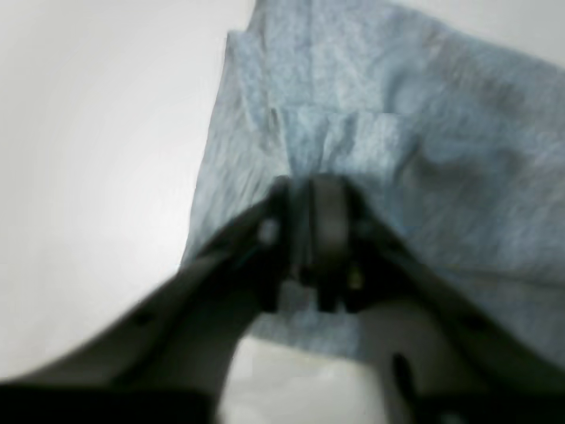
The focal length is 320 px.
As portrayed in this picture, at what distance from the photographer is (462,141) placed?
0.493ft

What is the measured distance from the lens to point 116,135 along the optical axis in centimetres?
19.2

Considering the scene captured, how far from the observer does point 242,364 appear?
0.18 m

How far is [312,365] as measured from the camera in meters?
0.18

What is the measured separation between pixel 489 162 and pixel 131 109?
19.4 cm

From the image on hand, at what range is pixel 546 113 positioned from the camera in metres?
0.15

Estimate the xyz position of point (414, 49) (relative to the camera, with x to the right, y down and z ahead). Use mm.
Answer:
(67, -82, 156)

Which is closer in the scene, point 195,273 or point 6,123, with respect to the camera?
point 195,273

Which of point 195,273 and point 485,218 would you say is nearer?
point 195,273

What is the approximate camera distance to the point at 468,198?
0.15 m

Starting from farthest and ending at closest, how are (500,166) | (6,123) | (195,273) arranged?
(6,123) → (500,166) → (195,273)

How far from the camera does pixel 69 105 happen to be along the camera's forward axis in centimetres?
19.5

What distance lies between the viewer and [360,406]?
17.8cm

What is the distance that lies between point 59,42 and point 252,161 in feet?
0.45

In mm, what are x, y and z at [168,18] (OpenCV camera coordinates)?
(-62, -107, 185)

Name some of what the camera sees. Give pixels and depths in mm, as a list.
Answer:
- T-shirt [462,177]: 148 mm

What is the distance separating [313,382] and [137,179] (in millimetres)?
153

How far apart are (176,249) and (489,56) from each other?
198 millimetres
